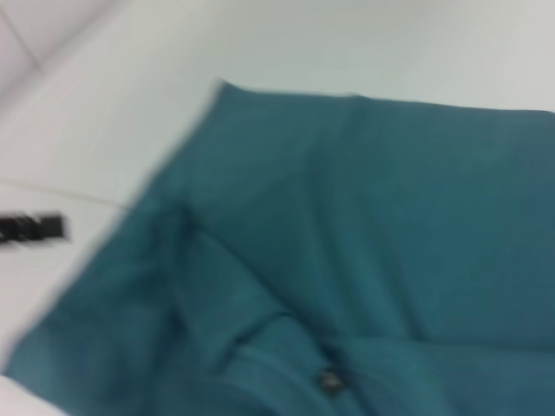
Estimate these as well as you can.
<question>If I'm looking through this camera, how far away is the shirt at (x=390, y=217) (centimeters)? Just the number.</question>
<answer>44.8</answer>
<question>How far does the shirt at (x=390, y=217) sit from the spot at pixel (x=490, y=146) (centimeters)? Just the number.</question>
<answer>11.7</answer>
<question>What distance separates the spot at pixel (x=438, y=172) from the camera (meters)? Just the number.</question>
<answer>0.471</answer>
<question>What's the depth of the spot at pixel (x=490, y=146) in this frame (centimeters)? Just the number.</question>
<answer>47.6</answer>
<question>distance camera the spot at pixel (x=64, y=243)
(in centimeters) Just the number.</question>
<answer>56.4</answer>
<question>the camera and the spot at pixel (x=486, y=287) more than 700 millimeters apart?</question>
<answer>No.</answer>
